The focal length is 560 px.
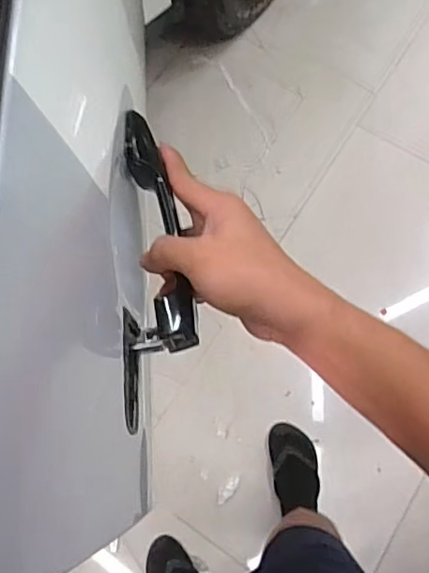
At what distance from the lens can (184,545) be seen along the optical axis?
1.353 m

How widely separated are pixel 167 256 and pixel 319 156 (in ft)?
4.463

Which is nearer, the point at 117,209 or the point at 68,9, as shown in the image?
the point at 117,209

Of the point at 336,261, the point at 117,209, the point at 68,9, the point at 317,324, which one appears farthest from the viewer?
the point at 336,261

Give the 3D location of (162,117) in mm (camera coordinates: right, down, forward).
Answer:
(-156, -504, 1659)

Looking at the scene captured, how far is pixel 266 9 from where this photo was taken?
1.844 metres

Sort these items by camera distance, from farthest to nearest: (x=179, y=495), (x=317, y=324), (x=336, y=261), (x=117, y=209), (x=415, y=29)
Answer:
(x=415, y=29), (x=336, y=261), (x=179, y=495), (x=117, y=209), (x=317, y=324)

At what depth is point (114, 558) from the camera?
1.320m

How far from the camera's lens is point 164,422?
1440 millimetres

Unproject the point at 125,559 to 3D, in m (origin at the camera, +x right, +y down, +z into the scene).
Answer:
(-0.212, 0.640, 1.321)

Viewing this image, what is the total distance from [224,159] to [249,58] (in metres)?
0.355

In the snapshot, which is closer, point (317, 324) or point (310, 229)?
point (317, 324)

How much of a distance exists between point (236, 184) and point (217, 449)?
0.746m

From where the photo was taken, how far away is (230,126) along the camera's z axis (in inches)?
66.50

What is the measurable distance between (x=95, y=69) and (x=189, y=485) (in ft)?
3.589

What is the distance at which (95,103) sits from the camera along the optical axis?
21.47 inches

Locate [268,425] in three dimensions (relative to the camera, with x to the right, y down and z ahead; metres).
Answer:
(0.132, 0.348, 1.435)

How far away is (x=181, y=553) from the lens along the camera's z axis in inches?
53.05

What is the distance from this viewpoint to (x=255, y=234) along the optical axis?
36.7 cm

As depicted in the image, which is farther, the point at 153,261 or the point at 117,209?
the point at 117,209

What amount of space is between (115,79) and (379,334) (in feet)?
1.334

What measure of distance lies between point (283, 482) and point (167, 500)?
0.284 meters

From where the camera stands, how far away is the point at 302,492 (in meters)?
1.387
